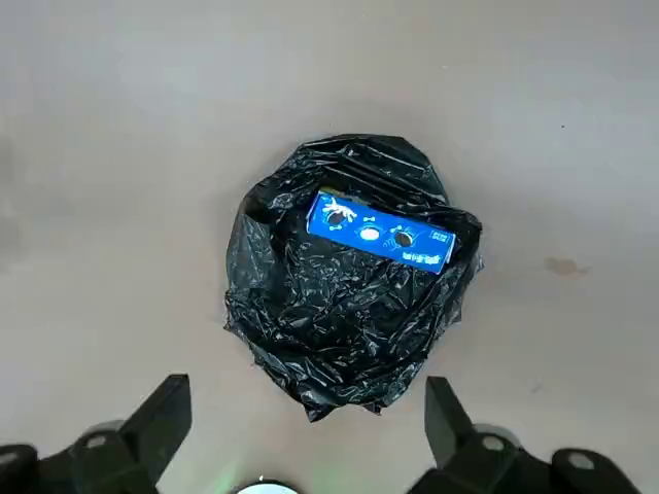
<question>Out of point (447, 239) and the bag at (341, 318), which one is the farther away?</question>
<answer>the bag at (341, 318)</answer>
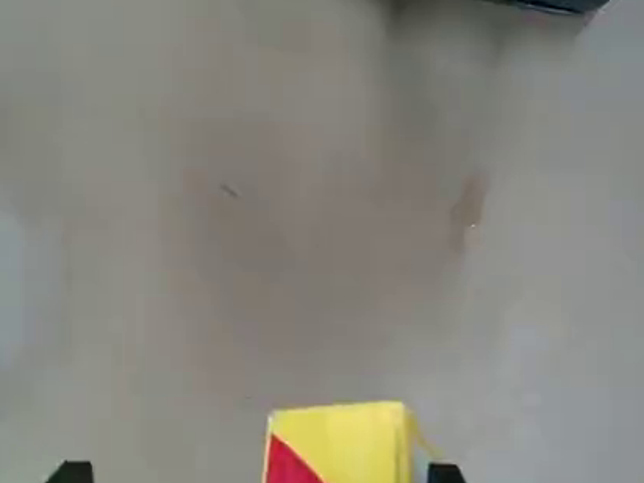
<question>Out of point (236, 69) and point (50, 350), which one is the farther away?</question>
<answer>point (50, 350)</answer>
